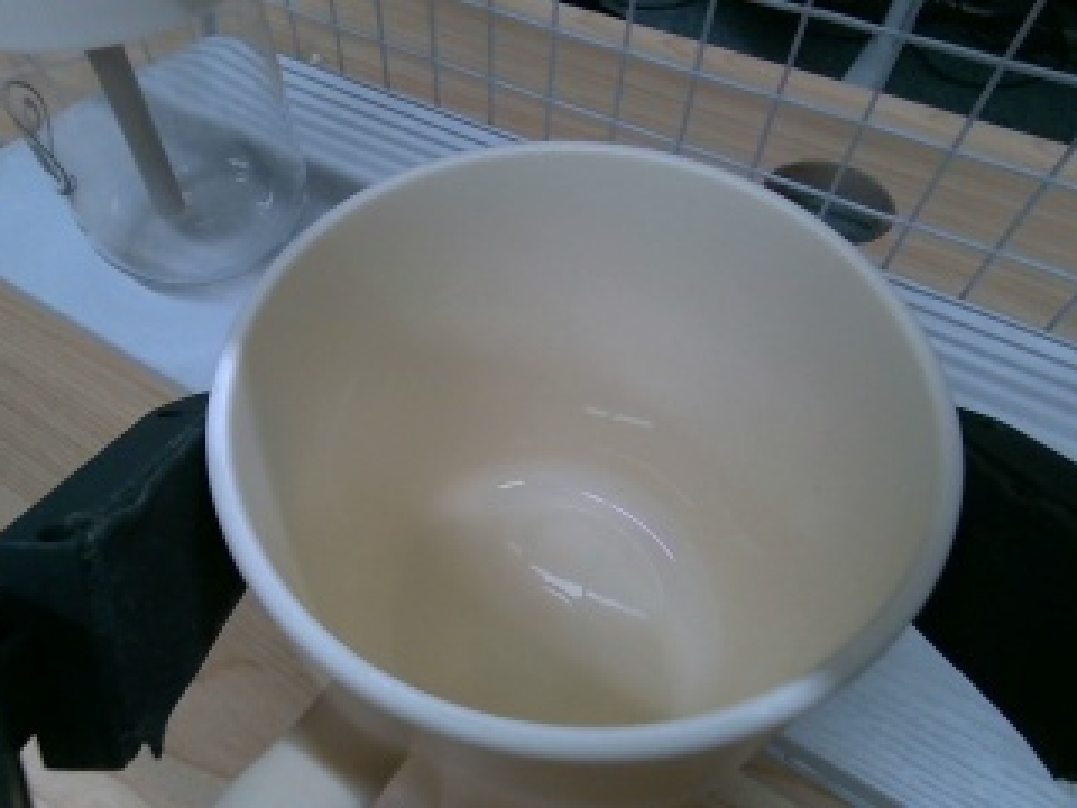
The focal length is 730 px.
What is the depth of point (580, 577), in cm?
13.6
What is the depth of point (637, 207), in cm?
10.4
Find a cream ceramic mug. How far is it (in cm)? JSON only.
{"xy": [587, 446], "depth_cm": 14.4}
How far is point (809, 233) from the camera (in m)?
0.091
